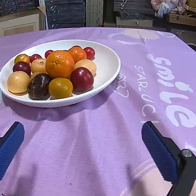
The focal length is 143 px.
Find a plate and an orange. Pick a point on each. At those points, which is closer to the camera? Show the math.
Plate: pixel (109, 60), depth ≈ 30.9 cm
Orange: pixel (60, 64), depth ≈ 22.0 cm
Comparison: 22.0 < 30.9
Closer to the camera: orange
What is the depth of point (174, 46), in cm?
43.9
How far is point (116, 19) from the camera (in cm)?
120.5
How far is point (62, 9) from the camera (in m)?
1.26
